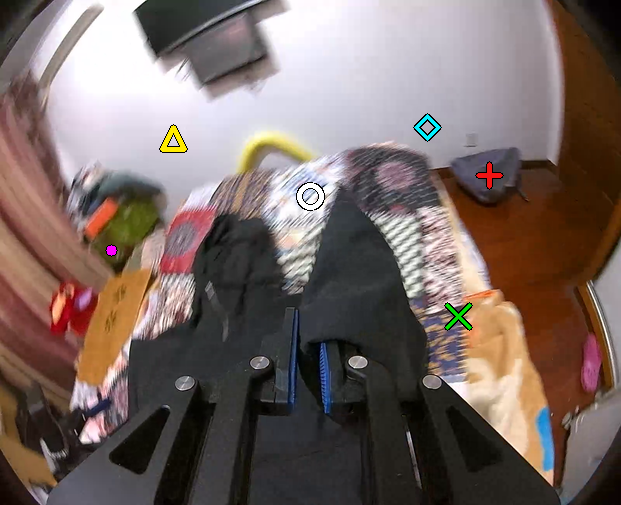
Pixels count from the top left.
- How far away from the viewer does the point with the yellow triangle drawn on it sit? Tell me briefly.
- Roughly 1170 millimetres.
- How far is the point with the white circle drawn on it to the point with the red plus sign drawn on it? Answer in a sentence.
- The distance is about 1027 millimetres.
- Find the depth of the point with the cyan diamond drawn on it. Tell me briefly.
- Roughly 1048 millimetres.
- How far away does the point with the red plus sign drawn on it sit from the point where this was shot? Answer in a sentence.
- The camera is 878 millimetres from the point with the red plus sign drawn on it.
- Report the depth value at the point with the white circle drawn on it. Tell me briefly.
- Somewhere near 532 millimetres.
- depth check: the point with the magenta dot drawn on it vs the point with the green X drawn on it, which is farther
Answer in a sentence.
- The point with the magenta dot drawn on it is more distant.
